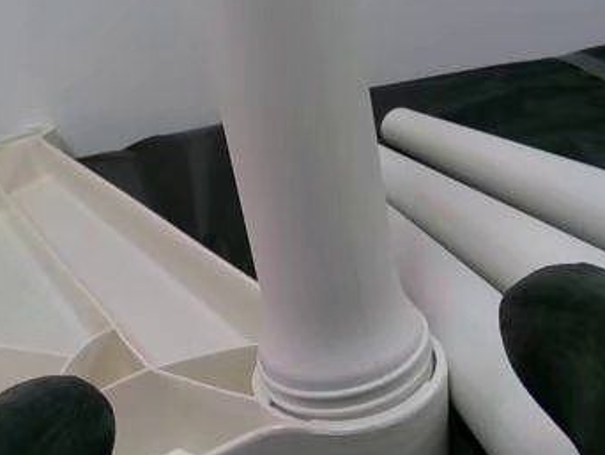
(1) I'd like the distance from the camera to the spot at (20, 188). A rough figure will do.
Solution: The distance from the camera to the spot at (20, 188) comes out to 48 centimeters.
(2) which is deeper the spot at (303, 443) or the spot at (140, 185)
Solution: Comparing the spot at (140, 185) and the spot at (303, 443), the more distant object is the spot at (140, 185).
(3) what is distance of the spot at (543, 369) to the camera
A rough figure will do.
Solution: The depth of the spot at (543, 369) is 9 centimeters.
